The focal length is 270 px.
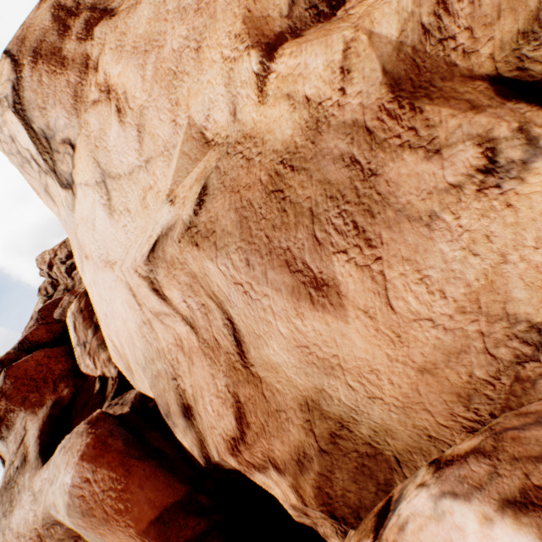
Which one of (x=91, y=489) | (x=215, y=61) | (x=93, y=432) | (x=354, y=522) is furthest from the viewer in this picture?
(x=93, y=432)

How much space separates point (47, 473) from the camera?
5785 millimetres

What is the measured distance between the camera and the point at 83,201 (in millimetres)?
5977

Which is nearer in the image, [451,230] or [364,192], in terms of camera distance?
[451,230]

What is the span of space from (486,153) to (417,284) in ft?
3.58

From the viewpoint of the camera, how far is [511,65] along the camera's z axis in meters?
2.22

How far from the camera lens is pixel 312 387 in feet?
9.66

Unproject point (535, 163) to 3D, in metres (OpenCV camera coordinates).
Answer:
(1.84, -0.75, 1.89)

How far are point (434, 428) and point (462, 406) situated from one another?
35 centimetres

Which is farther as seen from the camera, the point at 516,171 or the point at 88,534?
the point at 88,534

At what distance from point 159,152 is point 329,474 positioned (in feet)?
16.4

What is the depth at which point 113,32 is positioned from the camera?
5.49m

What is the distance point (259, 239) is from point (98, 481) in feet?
15.1

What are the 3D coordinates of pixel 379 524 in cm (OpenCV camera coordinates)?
(99, 230, 246)

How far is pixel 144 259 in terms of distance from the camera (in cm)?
363

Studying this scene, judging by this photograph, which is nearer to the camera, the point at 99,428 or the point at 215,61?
the point at 215,61

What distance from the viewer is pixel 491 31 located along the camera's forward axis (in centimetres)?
225

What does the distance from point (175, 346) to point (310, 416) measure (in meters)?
2.00

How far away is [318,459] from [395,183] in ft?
9.79

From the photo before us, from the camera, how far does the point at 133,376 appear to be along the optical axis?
18.7 feet

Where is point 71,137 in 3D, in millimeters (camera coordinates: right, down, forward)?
(-4358, -2915, 5922)

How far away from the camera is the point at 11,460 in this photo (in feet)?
23.0

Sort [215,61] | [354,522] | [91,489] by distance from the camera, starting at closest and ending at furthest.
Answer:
[354,522], [215,61], [91,489]
